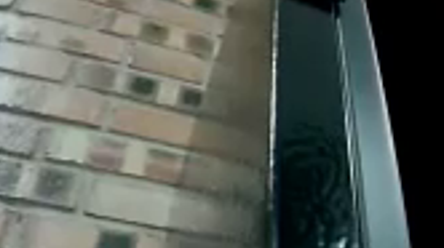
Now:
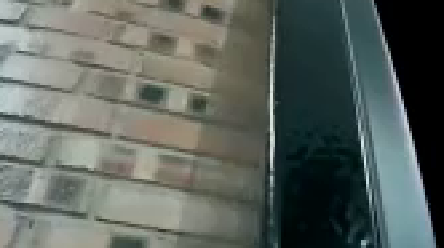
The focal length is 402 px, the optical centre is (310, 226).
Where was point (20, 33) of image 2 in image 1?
[9, 19]
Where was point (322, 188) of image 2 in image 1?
moved
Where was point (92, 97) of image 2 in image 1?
[82, 88]
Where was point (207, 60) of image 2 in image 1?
[199, 51]
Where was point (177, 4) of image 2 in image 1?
out of view
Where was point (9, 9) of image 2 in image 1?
out of view
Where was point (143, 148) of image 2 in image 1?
[133, 141]
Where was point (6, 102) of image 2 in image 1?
out of view
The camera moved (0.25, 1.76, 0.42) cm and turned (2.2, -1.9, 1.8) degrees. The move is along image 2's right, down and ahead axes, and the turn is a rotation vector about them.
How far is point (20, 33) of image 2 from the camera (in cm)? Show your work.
In image 1: (9, 19)
Lens distortion: too large to triangulate
Depth ≈ 48.1 cm
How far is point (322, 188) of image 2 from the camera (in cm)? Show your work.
In image 1: it moved, so can't triangulate
Depth ≈ 9.0 cm
